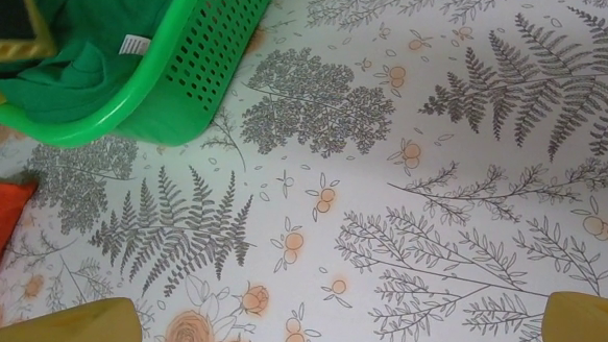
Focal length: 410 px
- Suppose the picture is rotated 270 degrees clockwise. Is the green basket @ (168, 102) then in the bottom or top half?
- bottom
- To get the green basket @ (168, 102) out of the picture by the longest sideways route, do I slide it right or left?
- right
